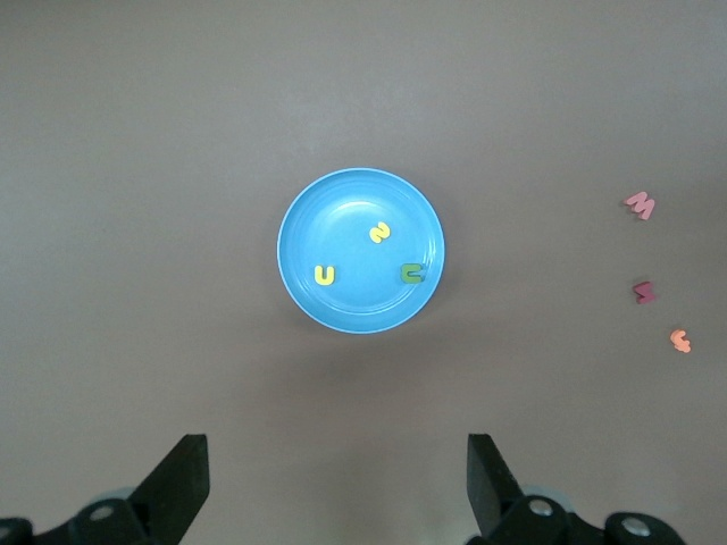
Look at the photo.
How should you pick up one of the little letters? Pinch it gently by its edges
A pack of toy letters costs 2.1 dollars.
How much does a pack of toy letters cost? 2.1 dollars
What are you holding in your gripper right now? Nothing
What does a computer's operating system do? It manages the computer's hardware and lets other programs run.
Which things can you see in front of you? A round blue dish, several small colourful letters, and gripper fingers
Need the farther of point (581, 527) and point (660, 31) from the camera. Point (660, 31)
